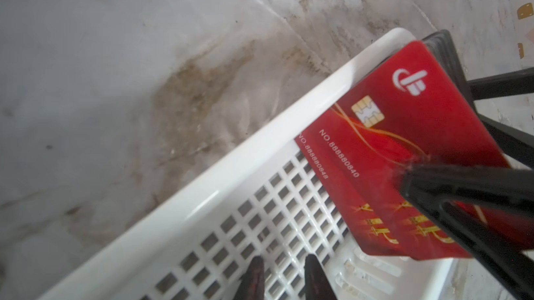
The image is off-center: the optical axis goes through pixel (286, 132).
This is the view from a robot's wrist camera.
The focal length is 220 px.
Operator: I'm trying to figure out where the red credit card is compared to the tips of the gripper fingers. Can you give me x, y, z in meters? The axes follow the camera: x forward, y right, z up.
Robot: (-0.020, 0.041, 0.058)
